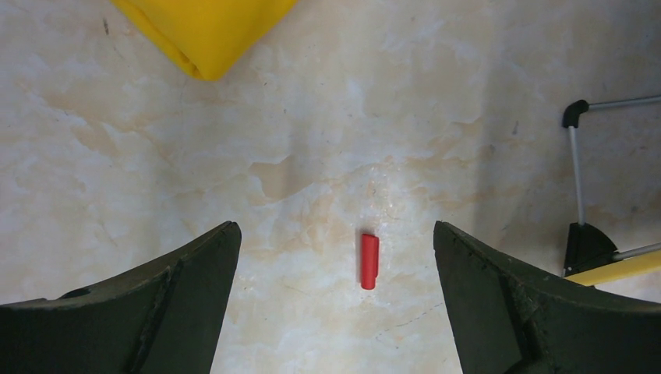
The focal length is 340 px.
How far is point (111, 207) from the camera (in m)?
0.211
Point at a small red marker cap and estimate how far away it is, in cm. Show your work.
Pixel: (368, 241)
Edges: (369, 234), (369, 289)
Size in the image = 289 − 234 = 55 px
Physical size ≈ 4.2 cm
Depth = focal length × physical size ÷ size in the image = 340 × 4.2 ÷ 55 = 26.0 cm
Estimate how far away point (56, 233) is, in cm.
20.7
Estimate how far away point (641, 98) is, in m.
0.289
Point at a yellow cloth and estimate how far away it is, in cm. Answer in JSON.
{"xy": [203, 31], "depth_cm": 17.8}
